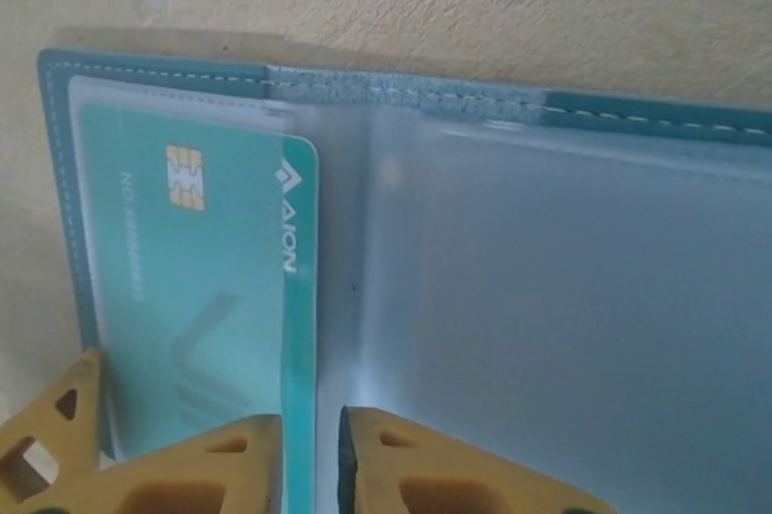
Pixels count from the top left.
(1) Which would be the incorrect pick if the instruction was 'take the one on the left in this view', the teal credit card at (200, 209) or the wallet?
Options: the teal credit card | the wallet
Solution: the wallet
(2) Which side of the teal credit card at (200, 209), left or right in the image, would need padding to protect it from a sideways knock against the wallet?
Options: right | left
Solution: right
